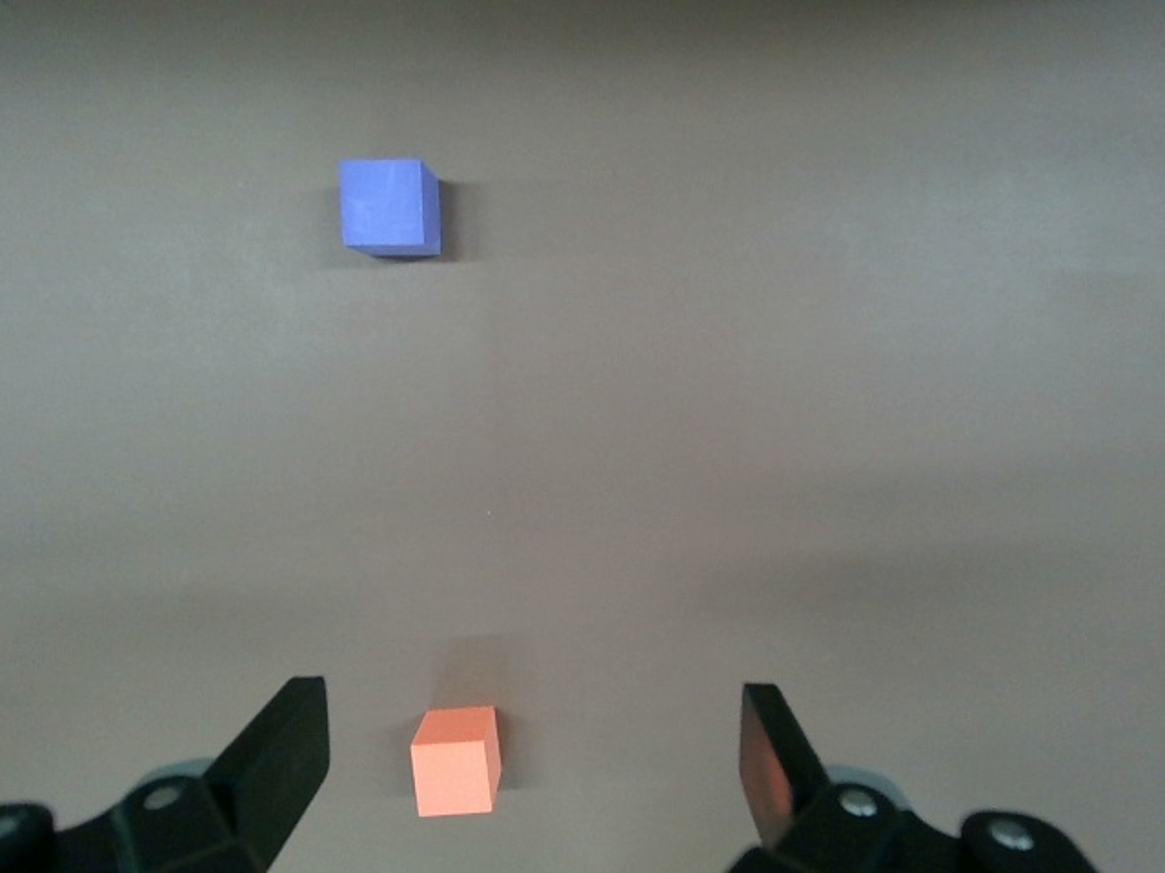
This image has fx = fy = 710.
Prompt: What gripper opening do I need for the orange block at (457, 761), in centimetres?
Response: 7.5 cm

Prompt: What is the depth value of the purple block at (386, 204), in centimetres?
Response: 50.7 cm

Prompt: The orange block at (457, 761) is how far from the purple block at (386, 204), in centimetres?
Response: 43.6 cm

